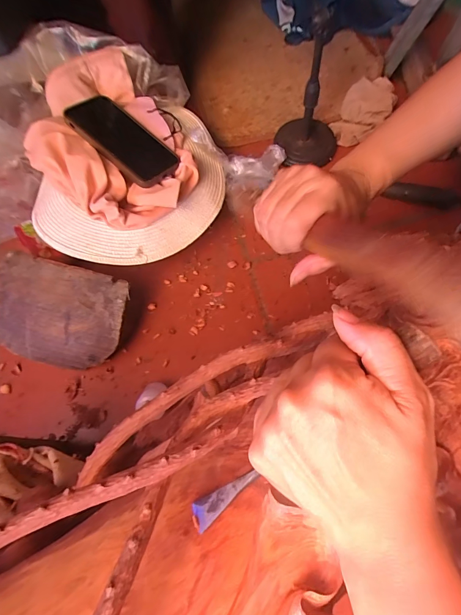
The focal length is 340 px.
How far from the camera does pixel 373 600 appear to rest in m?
0.14

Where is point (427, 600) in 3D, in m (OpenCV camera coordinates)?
(0.077, 0.115, 0.134)

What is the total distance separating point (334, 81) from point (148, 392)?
68.3 cm

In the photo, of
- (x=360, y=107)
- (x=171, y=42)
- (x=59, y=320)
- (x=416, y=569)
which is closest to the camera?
(x=416, y=569)

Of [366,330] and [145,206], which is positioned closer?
[366,330]

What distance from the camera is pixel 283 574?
0.19 meters

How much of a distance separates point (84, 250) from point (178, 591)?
399 mm

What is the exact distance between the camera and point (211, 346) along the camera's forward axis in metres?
0.50

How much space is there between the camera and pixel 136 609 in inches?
7.00

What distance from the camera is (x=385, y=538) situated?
0.15 m

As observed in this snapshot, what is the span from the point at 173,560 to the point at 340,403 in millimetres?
133

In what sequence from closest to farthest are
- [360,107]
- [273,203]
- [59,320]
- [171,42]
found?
[273,203] → [59,320] → [360,107] → [171,42]

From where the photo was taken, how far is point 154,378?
1.575ft

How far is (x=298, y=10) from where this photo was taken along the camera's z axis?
2.331ft

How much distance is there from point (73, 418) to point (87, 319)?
0.444 feet

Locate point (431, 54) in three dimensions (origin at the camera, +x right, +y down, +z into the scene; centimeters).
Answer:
(37.1, -46.7, 63.0)

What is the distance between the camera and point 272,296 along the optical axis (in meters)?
0.52

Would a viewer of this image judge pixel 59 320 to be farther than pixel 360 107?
No

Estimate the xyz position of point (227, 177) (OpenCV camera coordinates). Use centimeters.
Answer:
(-0.6, -21.4, 56.2)

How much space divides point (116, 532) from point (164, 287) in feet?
1.21

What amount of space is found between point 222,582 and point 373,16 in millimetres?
960

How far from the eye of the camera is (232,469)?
0.738ft
